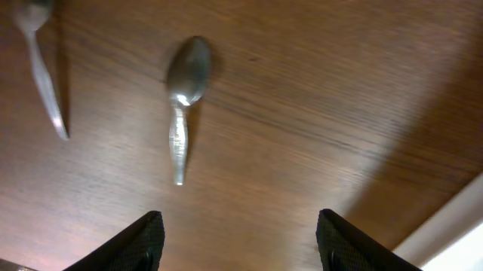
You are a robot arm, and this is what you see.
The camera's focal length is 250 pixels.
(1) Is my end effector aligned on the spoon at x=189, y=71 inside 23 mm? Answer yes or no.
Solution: no
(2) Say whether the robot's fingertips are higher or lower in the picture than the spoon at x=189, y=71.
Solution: lower
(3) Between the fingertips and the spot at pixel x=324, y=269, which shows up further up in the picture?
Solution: the fingertips
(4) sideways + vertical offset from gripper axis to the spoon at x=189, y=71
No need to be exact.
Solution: left 0.03 m, then up 0.04 m
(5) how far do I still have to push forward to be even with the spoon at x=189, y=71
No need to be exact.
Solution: around 0.09 m
